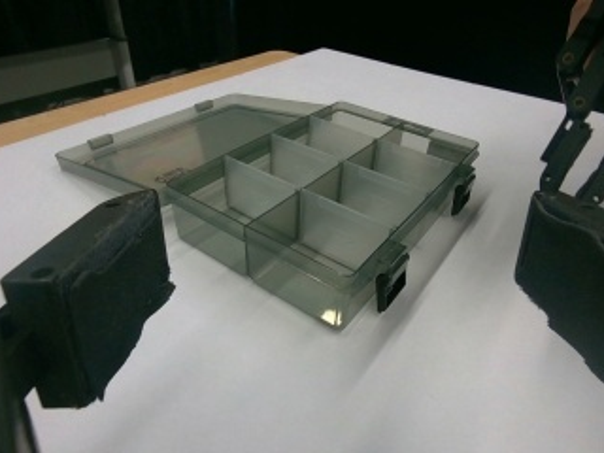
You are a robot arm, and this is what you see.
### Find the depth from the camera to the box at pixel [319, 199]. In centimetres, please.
24.0 cm

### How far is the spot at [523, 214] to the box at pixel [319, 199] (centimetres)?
17.7 cm

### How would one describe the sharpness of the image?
Somewhat soft and slightly blurry.

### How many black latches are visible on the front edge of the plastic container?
Two.

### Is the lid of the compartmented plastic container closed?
No, it is open.

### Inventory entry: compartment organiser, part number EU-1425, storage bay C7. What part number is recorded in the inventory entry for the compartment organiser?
The recorded part number is EU-1425.

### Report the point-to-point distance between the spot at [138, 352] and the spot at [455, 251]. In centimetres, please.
20.1 cm

